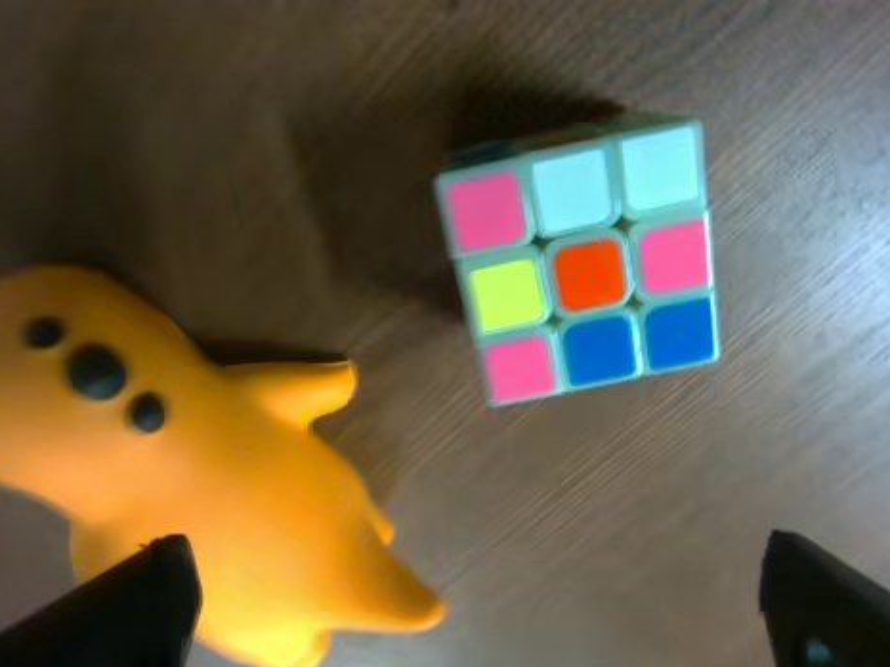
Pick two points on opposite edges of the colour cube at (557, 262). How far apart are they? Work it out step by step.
Real span ≈ 5.6 cm
Edge pixels: (458, 282), (709, 232)
Span in the image = √((709 - 458)² + (282 - 232)²) = 256 px
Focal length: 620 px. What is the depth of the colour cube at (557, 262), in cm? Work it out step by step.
Depth = focal length × real span / span in the image = 620 × 5.6 / 256 = 13.6 cm
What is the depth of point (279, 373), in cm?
19.0
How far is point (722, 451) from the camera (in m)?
0.221
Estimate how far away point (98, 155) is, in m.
0.181
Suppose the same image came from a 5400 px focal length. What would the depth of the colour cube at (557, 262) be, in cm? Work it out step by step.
Depth = focal length × real span / span in the image = 5400 × 5.6 / 256 = 118.1 cm
